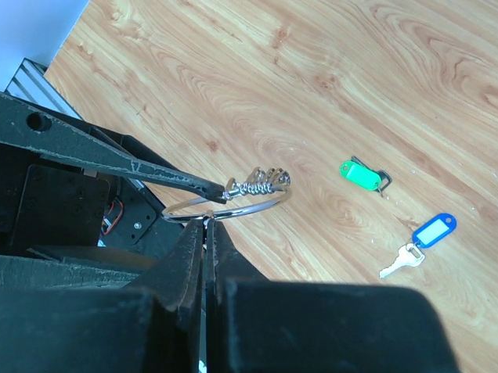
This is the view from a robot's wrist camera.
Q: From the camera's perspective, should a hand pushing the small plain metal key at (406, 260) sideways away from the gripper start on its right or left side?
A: left
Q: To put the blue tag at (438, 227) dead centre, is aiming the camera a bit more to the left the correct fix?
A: no
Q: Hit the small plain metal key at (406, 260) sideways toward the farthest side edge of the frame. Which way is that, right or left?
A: left
